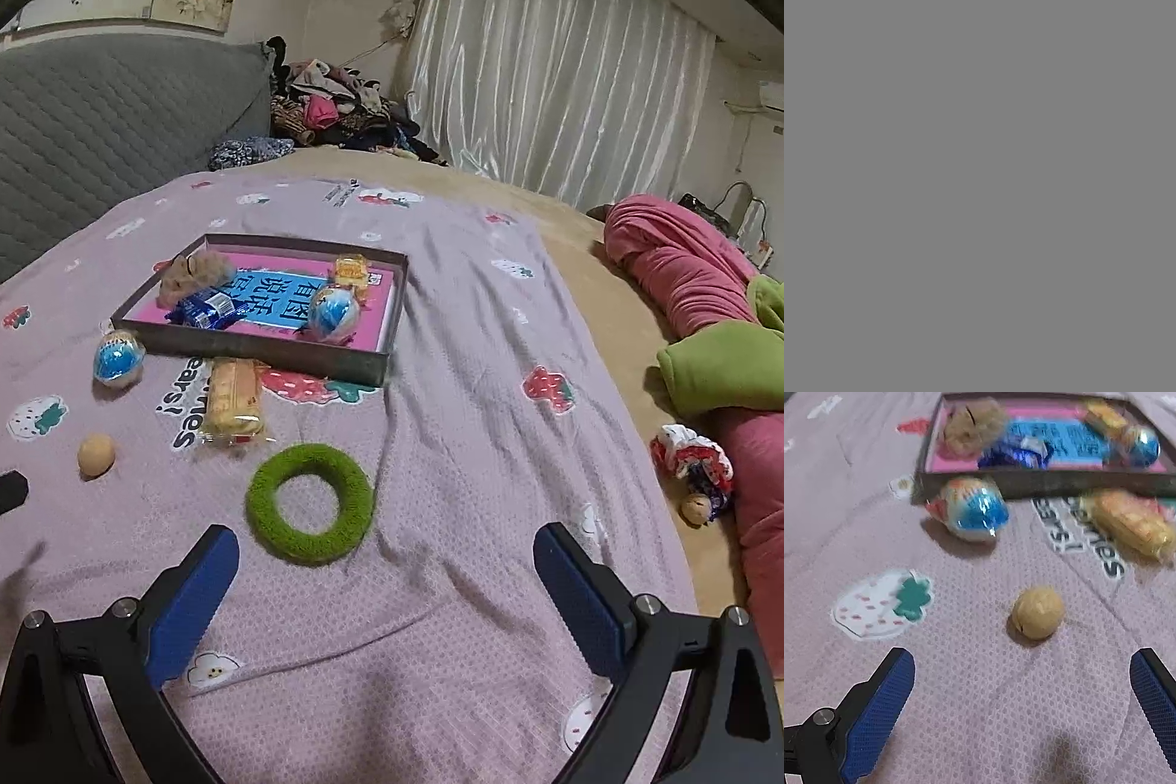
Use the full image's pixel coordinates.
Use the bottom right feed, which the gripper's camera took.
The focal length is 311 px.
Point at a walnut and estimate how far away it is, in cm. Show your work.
Location: (1038, 613)
Edges: (1020, 637), (1054, 590)
Span in pixels = √((1054 - 1020)² + (637 - 590)²) = 58 px
True span ≈ 3.8 cm
Depth = focal length × true span / span in pixels = 311 × 3.8 / 58 = 20.4 cm
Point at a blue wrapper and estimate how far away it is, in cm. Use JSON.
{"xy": [1017, 455], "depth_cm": 30.9}
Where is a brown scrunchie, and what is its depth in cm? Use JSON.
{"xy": [975, 427], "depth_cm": 33.5}
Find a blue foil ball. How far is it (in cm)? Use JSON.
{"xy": [1143, 444], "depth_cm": 31.1}
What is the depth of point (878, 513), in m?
0.271
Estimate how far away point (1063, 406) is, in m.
0.451
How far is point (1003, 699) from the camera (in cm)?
17.1
